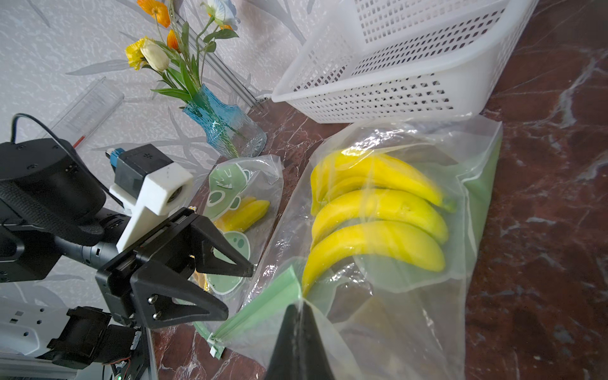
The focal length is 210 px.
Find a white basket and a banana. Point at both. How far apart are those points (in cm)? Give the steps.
White basket: pixel (391, 58), depth ≈ 39.3 cm
Banana: pixel (389, 205), depth ≈ 20.3 cm
Difference across the image ≈ 25.5 cm
Depth difference = 39.3 - 20.3 = 19.0 cm
Straight-line distance = sqrt(difference across the image^2 + depth difference^2) = sqrt(25.5^2 + 19.0^2) = 31.8 cm
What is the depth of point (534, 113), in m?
0.20
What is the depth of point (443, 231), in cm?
18.0
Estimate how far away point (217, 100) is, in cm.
52.6
